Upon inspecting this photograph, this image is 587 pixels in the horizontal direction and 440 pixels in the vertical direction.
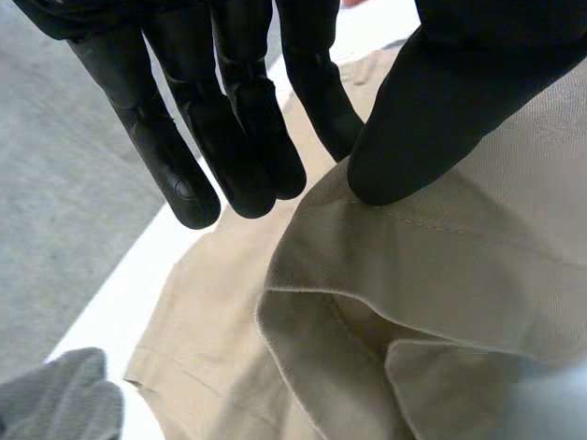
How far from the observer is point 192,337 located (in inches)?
13.49

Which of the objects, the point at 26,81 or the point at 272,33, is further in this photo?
the point at 272,33

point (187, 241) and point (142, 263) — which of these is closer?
point (187, 241)

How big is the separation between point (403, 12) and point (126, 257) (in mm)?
637

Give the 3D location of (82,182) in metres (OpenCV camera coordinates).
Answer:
(-0.396, -0.070, 0.686)

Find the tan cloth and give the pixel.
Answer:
[461,275]

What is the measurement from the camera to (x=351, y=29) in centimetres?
61.0

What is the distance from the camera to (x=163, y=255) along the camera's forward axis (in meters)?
0.55

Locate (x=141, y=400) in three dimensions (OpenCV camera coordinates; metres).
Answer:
(-0.141, 0.167, 0.337)

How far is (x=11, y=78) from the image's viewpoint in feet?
2.02

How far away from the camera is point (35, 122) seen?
0.64 meters

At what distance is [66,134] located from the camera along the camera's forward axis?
0.67 m

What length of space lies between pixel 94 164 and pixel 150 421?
0.54 meters

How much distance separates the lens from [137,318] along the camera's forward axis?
1.536 ft

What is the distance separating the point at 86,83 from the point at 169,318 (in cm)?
52.1

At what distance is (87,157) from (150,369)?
48.9cm

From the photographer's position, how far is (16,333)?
641 millimetres

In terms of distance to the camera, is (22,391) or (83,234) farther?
(83,234)
